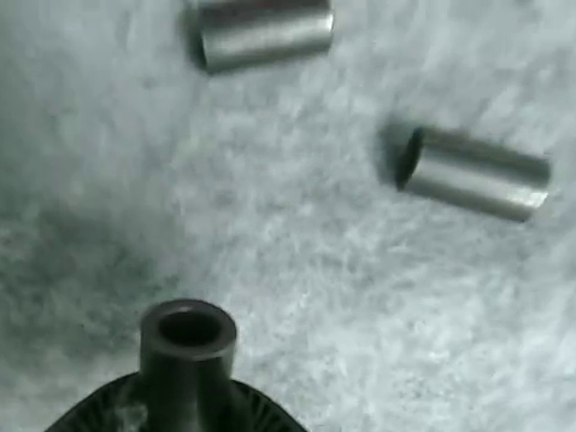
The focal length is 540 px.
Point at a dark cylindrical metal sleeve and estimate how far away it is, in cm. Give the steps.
Location: (452, 168)
Edges: (465, 205), (483, 142)
Span in the image = √((483 - 465)² + (205 - 142)²) = 66 px
Real span ≈ 1.7 cm
Depth = focal length · real span / span in the image = 540 · 1.7 / 66 = 13.9 cm
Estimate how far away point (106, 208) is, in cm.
16.3
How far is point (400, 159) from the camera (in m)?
0.160
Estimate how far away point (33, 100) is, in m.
0.162
